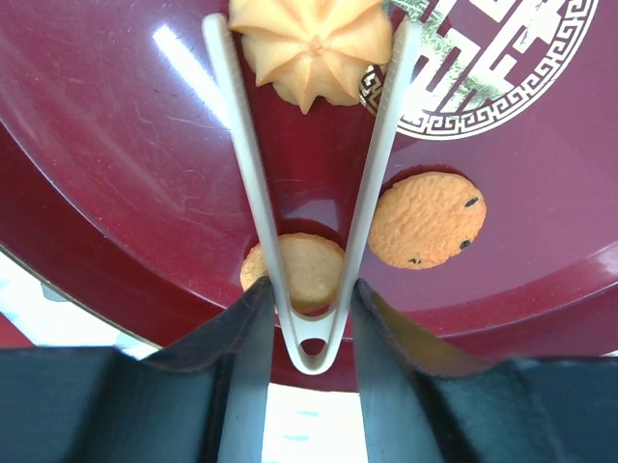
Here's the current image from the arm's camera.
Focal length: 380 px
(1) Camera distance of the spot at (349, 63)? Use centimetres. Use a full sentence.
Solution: The spot at (349, 63) lies at roughly 9.8 centimetres from the camera.
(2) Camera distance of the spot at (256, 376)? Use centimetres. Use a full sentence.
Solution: Measured from the camera, the spot at (256, 376) is 9.9 centimetres away.
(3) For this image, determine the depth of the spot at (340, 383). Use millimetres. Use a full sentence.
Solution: The spot at (340, 383) has a depth from the camera of 174 millimetres.
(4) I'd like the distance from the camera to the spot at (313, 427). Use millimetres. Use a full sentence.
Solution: Seen from the camera, the spot at (313, 427) lies at a depth of 250 millimetres.
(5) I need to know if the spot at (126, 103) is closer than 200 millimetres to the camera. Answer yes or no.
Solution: yes
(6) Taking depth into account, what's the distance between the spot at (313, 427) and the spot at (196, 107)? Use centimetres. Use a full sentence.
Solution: The 3D distance between the spot at (313, 427) and the spot at (196, 107) comes to 21.7 centimetres.
